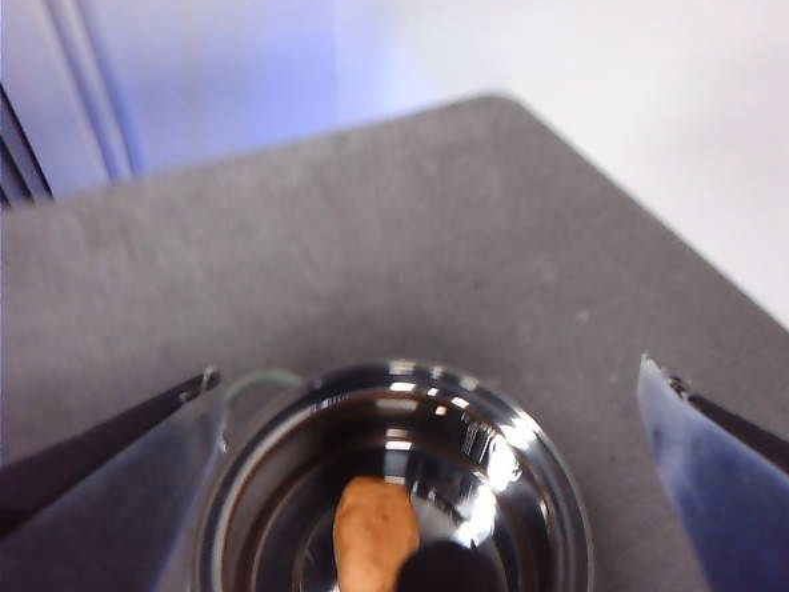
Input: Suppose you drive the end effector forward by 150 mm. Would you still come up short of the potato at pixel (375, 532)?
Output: Yes
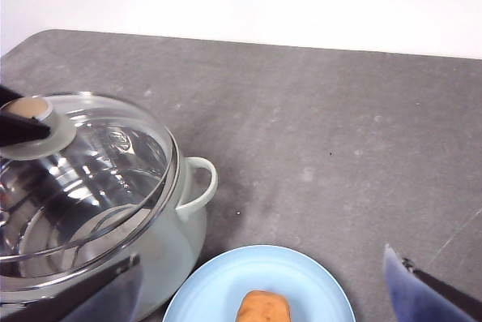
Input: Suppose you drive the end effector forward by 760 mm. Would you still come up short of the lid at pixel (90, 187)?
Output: No
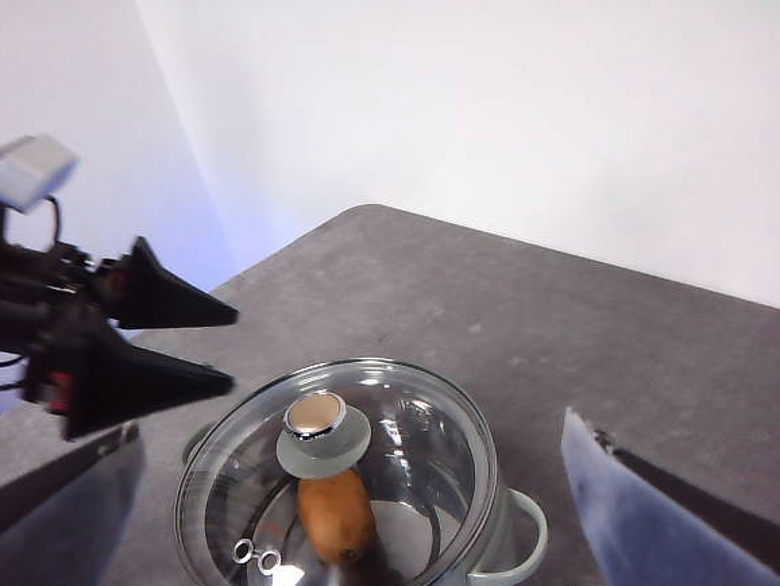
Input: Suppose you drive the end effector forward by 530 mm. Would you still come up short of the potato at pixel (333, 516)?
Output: No
